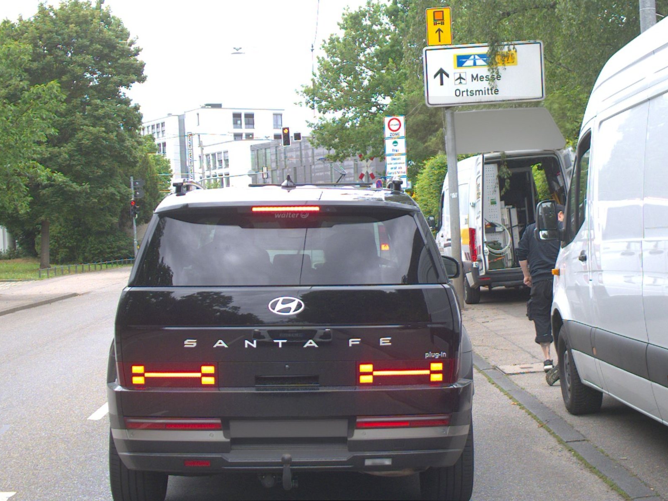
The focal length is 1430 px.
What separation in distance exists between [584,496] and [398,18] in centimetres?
5931

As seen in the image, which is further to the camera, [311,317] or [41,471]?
[41,471]

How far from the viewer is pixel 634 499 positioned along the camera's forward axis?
7819 millimetres

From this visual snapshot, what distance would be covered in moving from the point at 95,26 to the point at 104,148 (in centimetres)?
601

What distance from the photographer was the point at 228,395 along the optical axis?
670cm

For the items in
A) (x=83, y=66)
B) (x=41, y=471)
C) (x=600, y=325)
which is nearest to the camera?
(x=41, y=471)

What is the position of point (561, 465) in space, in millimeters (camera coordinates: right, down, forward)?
(1450, 1362, 9129)

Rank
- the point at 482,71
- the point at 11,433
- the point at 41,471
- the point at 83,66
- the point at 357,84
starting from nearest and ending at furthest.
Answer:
the point at 41,471 → the point at 11,433 → the point at 482,71 → the point at 83,66 → the point at 357,84

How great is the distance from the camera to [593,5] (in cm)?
2087

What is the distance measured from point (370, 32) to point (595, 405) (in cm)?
5430

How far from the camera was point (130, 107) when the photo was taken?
59.9 m

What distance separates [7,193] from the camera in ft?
121

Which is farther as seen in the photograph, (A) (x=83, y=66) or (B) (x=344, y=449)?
(A) (x=83, y=66)

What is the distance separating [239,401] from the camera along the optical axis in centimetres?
661

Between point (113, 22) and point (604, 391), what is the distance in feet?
174

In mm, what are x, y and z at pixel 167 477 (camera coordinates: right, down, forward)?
(-785, 1063, 6737)

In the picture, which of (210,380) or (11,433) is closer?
(210,380)

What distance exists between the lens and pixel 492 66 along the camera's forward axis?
23.9m

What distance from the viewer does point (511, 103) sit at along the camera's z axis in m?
23.9

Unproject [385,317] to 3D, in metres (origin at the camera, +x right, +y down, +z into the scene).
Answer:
(0.24, 0.31, 6.64)

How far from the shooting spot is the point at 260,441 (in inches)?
263

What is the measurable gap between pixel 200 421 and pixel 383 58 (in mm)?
61118

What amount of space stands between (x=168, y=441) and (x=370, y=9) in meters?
57.6
